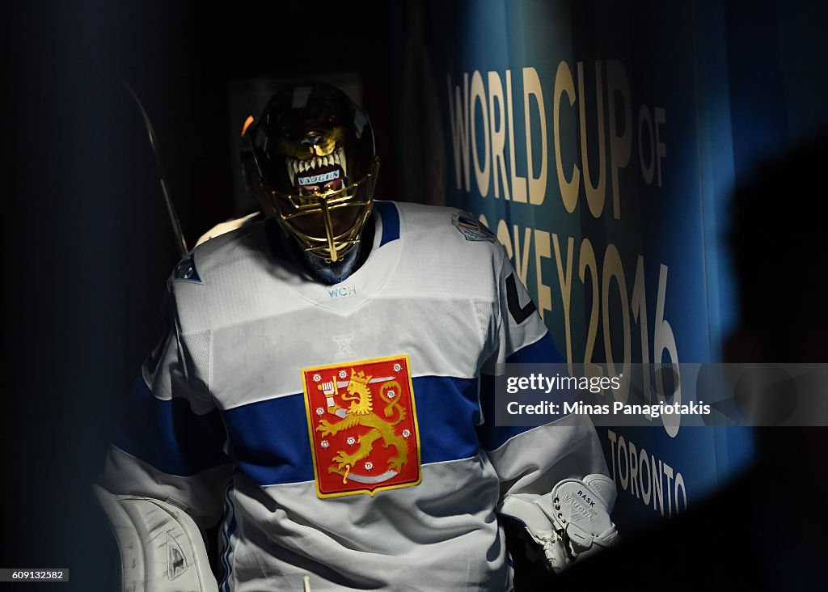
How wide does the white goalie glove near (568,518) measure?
It measures about 0.21 m.

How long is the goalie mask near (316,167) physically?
Around 0.33 m long.

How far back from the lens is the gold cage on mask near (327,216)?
2.82 m or so.

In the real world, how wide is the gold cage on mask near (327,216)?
roughly 0.17 m

